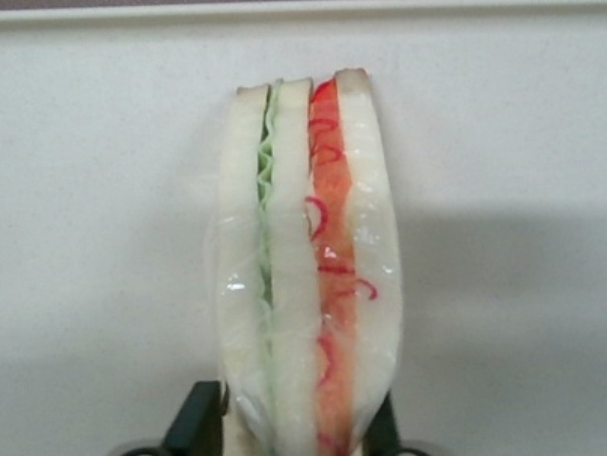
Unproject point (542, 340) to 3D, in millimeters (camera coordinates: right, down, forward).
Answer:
(92, 43, 218)

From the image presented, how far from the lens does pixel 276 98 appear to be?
177 mm

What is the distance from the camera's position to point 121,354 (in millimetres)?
227

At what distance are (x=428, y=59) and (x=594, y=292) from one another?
4.22 inches

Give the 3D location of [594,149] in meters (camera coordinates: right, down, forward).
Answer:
(0.106, -0.028, 0.206)

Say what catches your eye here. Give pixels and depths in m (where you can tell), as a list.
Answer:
- tray (32, 232): 0.221 m
- clear-wrapped sandwich (311, 307)

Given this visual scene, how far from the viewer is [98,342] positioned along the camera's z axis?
0.227 m

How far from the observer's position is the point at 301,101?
0.570 ft

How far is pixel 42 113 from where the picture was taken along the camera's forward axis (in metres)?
0.213

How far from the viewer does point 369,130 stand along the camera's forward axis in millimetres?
164

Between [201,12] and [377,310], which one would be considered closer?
[377,310]

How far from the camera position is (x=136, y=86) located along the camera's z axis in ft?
0.689

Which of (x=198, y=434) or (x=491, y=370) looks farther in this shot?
(x=491, y=370)

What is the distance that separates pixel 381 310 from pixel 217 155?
0.316 feet

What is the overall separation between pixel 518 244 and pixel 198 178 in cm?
12.0

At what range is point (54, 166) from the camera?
216mm

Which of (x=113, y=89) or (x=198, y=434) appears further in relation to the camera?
(x=113, y=89)

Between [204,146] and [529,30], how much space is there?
0.122 metres
